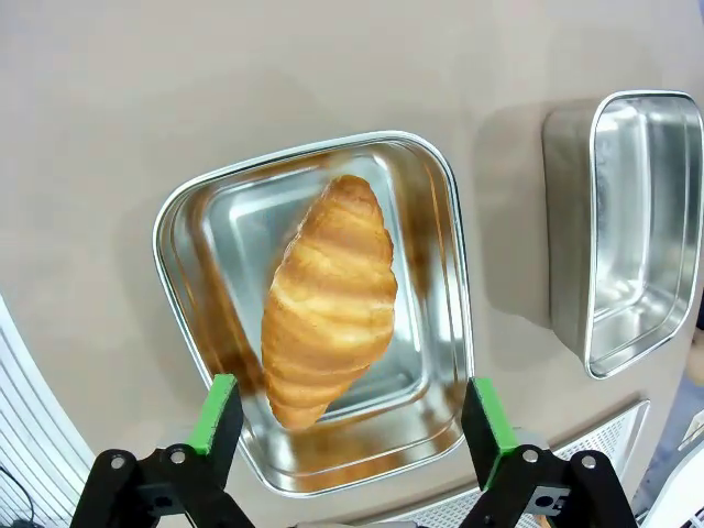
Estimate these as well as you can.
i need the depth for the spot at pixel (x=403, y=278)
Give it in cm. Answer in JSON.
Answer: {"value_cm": 22.8}
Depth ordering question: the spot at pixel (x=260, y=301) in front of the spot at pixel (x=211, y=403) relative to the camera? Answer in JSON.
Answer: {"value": false}
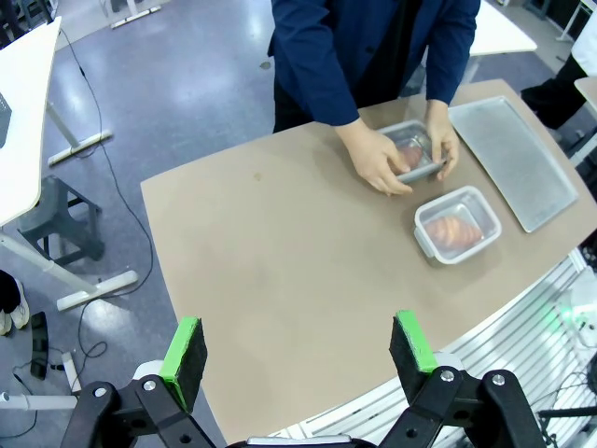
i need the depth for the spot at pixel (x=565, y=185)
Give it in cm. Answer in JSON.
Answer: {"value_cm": 78.4}
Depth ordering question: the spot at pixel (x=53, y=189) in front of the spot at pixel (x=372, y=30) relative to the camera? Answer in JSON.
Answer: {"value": false}
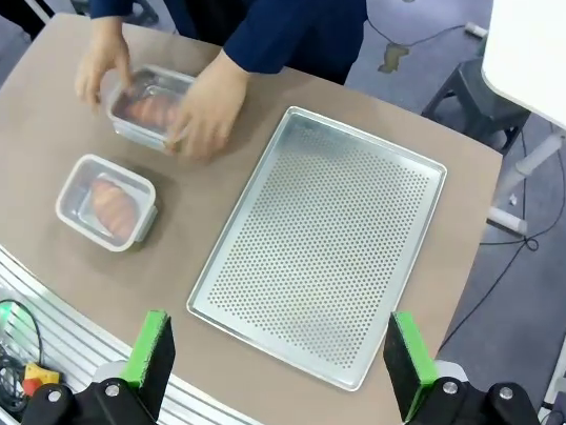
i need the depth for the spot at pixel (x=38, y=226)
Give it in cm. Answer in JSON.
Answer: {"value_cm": 68.1}
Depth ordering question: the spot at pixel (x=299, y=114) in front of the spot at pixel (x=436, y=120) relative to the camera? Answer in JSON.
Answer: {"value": true}
